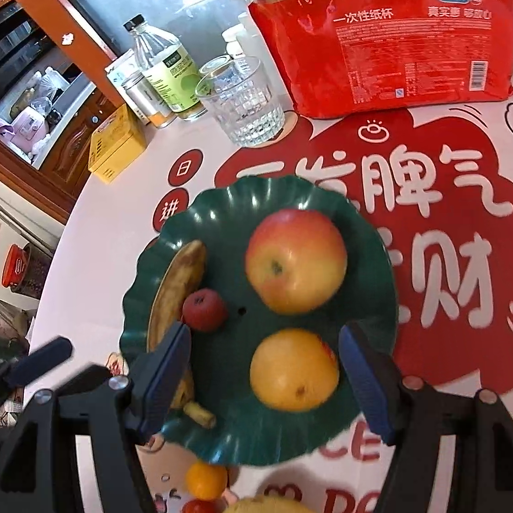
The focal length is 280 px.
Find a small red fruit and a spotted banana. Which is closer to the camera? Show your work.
Small red fruit: at (204, 310), depth ≈ 20.4 cm
Spotted banana: at (177, 277), depth ≈ 22.5 cm
Depths: 20.4 < 22.5
Answer: small red fruit
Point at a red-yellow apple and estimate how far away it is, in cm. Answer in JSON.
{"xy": [295, 261], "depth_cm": 16.5}
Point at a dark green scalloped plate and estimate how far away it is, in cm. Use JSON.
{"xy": [230, 388], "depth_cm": 19.8}
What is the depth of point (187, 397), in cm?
18.7
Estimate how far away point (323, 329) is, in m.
0.189
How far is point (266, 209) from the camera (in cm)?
24.1
